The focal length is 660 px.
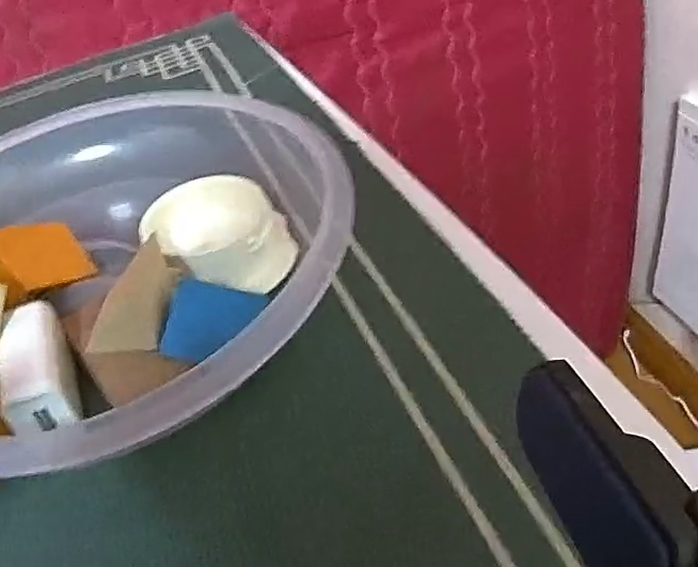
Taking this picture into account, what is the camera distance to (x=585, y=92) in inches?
28.24

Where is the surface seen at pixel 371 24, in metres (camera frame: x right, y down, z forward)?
(0.025, -0.235, 0.571)

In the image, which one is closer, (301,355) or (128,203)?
(301,355)

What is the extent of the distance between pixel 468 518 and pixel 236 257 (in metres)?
0.11

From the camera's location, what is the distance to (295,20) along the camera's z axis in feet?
1.78

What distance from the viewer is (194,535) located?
0.570 feet

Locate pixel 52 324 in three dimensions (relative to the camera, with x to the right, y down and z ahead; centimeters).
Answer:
(-9.7, 1.6, 20.3)

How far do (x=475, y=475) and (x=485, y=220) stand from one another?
0.60 metres

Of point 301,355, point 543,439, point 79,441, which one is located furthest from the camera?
point 301,355

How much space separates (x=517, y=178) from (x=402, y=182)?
48.3 centimetres

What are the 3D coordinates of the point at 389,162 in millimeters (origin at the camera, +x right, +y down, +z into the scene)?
(19, -56, 306)

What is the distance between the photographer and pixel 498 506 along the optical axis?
0.17 metres

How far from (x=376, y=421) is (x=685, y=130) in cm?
72.2

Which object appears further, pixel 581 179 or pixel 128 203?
pixel 581 179

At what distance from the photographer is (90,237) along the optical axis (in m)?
0.28

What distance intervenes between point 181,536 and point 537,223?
694 millimetres

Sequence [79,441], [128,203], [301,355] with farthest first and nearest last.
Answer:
[128,203] → [301,355] → [79,441]

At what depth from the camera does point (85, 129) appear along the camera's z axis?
312 mm

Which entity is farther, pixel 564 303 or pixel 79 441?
pixel 564 303

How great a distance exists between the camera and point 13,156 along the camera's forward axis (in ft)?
0.99

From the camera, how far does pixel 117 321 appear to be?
0.21 metres

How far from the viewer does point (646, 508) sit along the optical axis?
0.250 ft

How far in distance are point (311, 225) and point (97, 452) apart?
0.402ft
